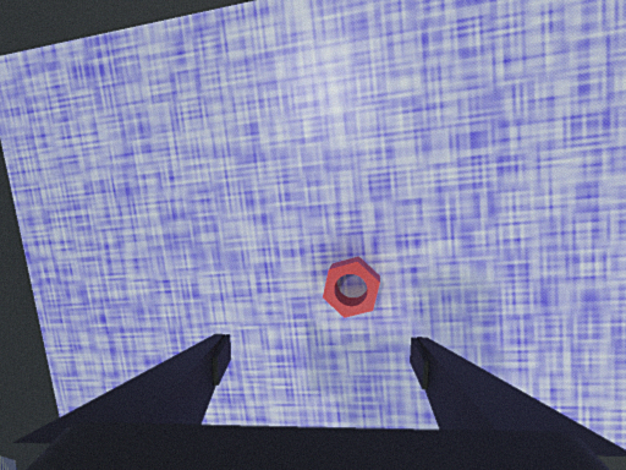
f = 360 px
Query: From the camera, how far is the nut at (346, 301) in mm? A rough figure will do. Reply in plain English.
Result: Seen from the camera, the nut at (346, 301) lies at a depth of 228 mm.
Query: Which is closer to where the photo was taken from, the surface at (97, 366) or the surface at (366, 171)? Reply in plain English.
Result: Between the surface at (97, 366) and the surface at (366, 171), the one more in the foreground is the surface at (366, 171).
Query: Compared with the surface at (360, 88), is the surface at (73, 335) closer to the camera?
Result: no
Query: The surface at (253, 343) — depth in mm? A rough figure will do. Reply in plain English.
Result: By my estimate, the surface at (253, 343) is 255 mm from the camera.
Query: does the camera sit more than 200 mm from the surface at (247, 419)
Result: yes
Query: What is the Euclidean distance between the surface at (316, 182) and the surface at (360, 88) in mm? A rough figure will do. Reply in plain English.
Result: distance from the surface at (316, 182) to the surface at (360, 88) is roughly 63 mm
